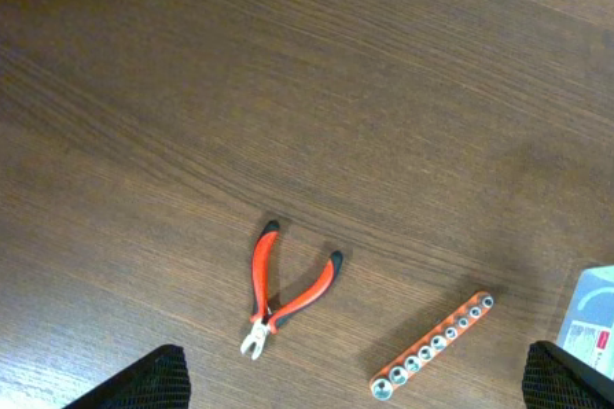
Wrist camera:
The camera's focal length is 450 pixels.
**Question:** How far off are the gripper fingertips from the orange socket rail (cm)? Tell me briefly.
**Answer:** Approximately 28 cm.

**Question:** How far off are the gripper fingertips from the pliers (cm)? Tell me briefly.
**Answer:** Approximately 28 cm.

